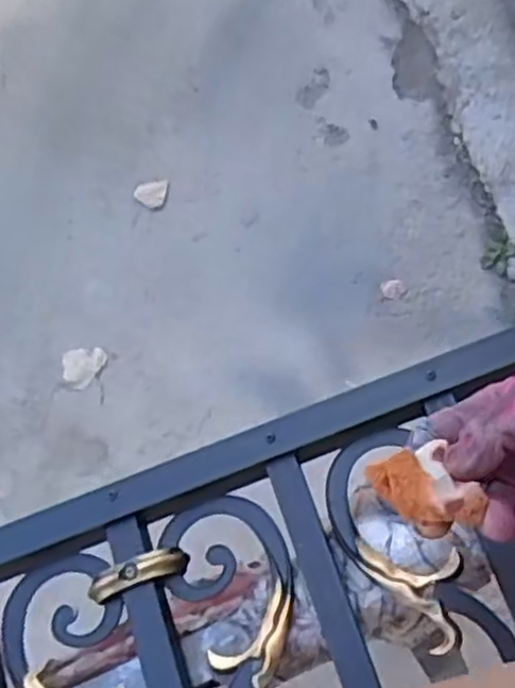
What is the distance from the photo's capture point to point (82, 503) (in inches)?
24.15

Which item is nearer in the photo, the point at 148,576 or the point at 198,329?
the point at 148,576

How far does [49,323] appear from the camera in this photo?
1.582m

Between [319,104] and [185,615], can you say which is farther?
[319,104]

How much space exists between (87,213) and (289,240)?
1.383 feet

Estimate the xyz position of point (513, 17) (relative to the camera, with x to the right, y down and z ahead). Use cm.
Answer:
(54.3, -67.8, 162.1)

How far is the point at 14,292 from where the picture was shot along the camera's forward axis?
166.9 centimetres

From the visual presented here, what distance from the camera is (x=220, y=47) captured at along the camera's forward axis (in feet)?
5.762

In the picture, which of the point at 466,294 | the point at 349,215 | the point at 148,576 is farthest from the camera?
the point at 349,215

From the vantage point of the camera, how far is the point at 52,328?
157.7 centimetres

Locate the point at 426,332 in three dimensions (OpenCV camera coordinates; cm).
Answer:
(31.6, -2.0, 139.3)

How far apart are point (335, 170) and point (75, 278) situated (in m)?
0.560

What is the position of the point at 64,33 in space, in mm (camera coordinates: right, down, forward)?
(-407, -670, 1876)

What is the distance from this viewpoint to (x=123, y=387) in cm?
148.8

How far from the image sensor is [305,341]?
1470 mm

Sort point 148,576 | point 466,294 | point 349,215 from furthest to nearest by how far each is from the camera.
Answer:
point 349,215
point 466,294
point 148,576

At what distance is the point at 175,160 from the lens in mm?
1646

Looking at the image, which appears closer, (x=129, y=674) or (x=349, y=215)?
(x=129, y=674)

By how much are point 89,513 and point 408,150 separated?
1.187 metres

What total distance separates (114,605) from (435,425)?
0.335 m

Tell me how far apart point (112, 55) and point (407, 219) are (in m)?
0.764

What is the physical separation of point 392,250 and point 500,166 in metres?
0.283

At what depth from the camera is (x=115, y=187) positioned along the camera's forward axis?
166.3 centimetres
